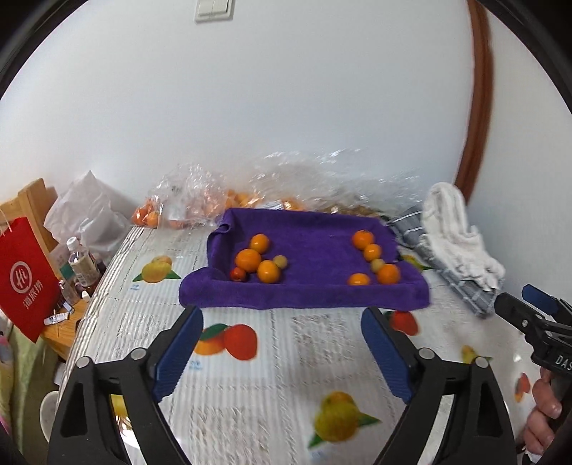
Give the depth of the point at x=297, y=346 relative to the camera.
Answer: About 0.254 m from the camera.
The point at x=309, y=336 closer than the point at x=130, y=165? True or false?
Answer: true
Can you tell how far the point at x=389, y=128 is from the camera?
Answer: Somewhere near 0.467 m.
Let me know the depth of the point at x=336, y=102.
Answer: Its depth is about 0.427 m.
Is the point at x=378, y=410 nearer the camera than the point at x=379, y=216, or is it the reverse?
Answer: The point at x=378, y=410.
Distance from the point at x=389, y=128 to the point at x=378, y=410?
Answer: That's roughly 0.602 m.
